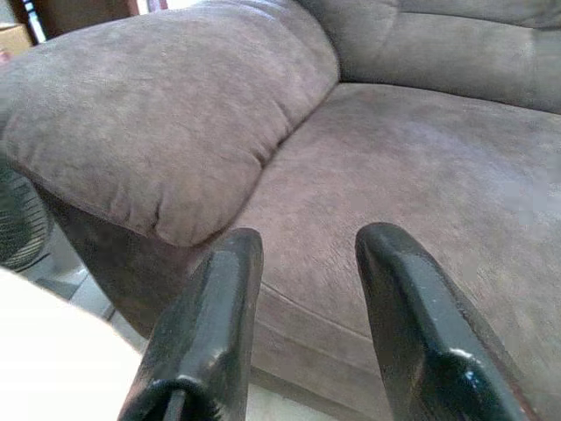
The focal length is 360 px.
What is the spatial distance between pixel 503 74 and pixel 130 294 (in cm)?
69.3

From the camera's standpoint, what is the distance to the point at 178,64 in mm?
364

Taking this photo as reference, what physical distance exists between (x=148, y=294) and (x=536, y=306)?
0.43 meters

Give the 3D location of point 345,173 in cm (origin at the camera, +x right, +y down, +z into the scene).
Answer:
(7.5, -3.6, 41.3)

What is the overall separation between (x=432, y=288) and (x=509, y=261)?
323mm

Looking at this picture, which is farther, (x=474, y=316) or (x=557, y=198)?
(x=557, y=198)

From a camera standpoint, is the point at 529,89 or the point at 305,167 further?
the point at 529,89

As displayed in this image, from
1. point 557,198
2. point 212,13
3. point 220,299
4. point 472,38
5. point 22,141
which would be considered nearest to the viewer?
point 220,299

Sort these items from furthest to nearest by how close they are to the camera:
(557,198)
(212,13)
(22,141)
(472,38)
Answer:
1. (472,38)
2. (212,13)
3. (557,198)
4. (22,141)

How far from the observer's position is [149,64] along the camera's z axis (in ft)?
1.14

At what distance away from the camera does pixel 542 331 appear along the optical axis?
30.0 centimetres

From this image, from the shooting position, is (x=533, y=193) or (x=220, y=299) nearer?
(x=220, y=299)

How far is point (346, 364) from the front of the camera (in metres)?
0.35

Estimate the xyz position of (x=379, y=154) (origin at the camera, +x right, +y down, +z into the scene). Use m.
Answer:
(0.121, -0.060, 0.437)

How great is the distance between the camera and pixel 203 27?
43.6 cm

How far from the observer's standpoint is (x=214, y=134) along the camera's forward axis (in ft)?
1.13

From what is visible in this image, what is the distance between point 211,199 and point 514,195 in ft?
1.06

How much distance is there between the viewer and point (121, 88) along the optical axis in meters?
0.32

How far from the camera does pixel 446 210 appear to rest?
367mm

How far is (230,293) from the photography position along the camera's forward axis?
0.210 feet

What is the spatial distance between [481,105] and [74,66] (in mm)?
578

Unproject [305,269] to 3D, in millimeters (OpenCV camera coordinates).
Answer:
(24, 63, 342)

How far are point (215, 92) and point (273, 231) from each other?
156 millimetres
